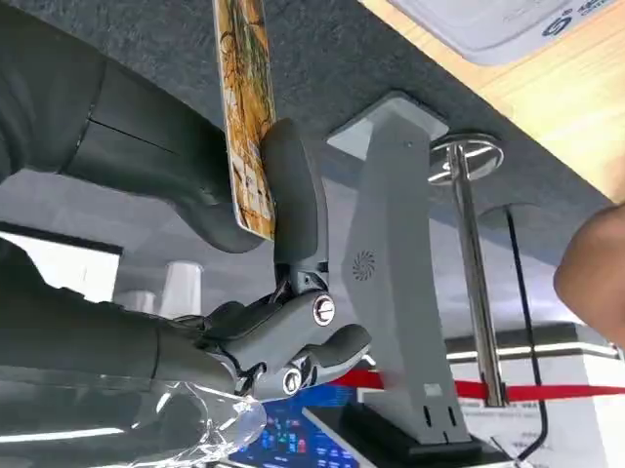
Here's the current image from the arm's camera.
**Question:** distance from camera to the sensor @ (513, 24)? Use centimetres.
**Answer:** Roughly 16 centimetres

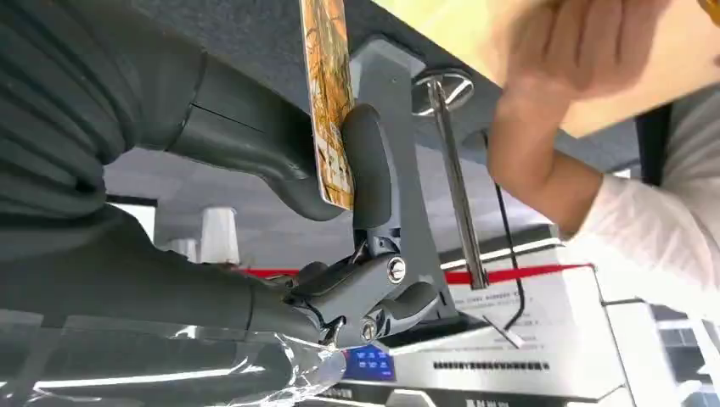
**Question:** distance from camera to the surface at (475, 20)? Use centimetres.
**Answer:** Roughly 29 centimetres

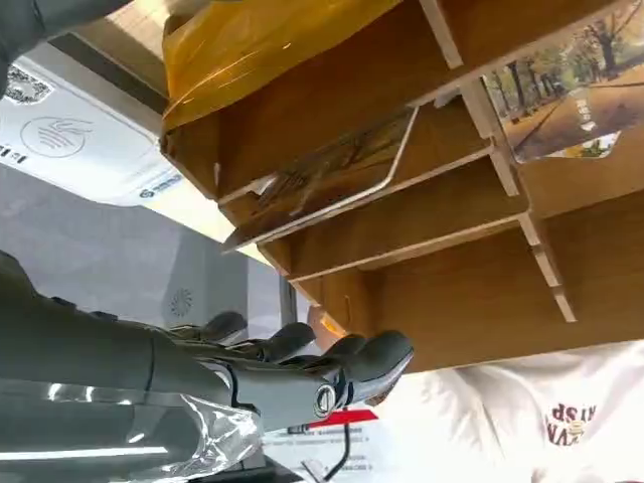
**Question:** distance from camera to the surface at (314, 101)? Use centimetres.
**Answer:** Roughly 16 centimetres

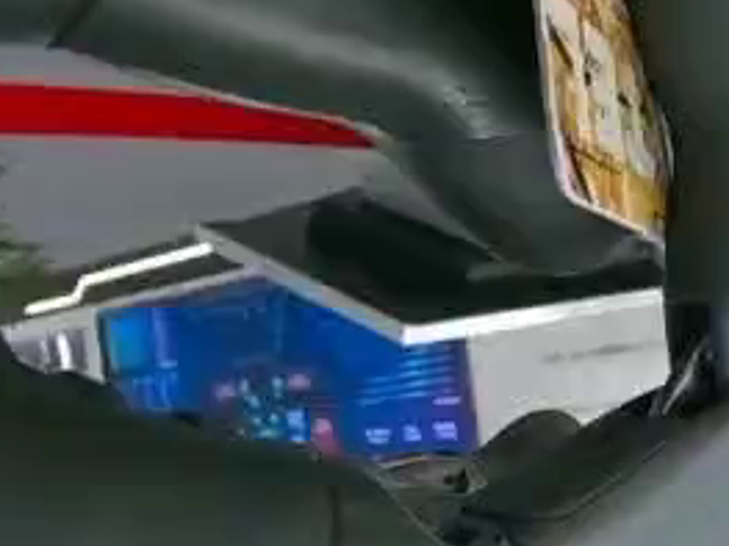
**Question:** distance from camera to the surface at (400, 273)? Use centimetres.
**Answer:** Roughly 115 centimetres

